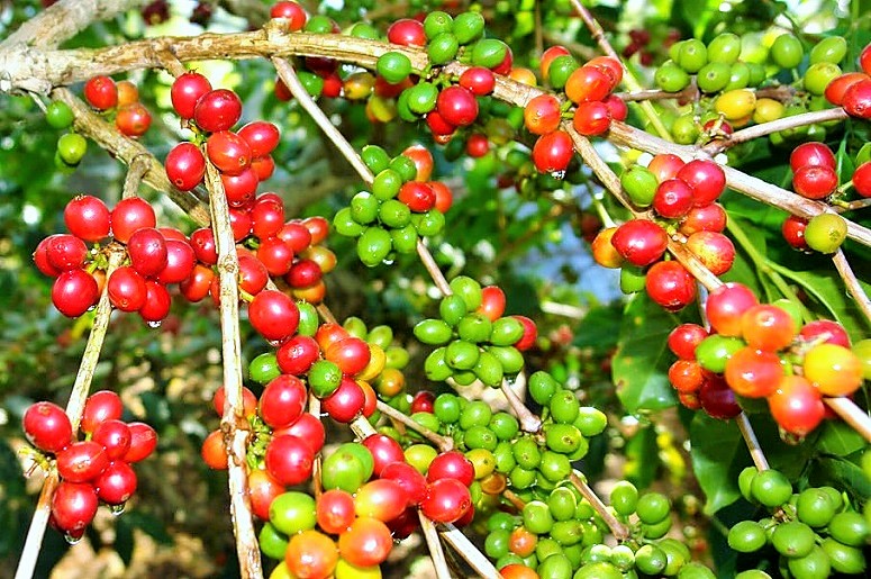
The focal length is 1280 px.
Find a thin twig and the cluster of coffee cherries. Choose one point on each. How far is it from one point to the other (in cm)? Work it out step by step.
Thin twig: at (130, 154), depth ≈ 38.8 cm
Cluster of coffee cherries: at (508, 440), depth ≈ 38.7 cm
Offset in the image plane ≈ 14.4 cm
Depth offset = 38.8 − 38.7 = 0.1 cm
Straight-line distance = √(offset in the image plane² + depth offset²) = √(14.4² + 0.1²) = 14.4 cm
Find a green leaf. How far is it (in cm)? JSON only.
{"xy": [644, 356], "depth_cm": 49.1}
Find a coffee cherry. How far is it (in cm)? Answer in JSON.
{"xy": [640, 242], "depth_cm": 33.7}
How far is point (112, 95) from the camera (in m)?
0.418
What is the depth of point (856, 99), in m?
0.360
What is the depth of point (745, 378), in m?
0.297
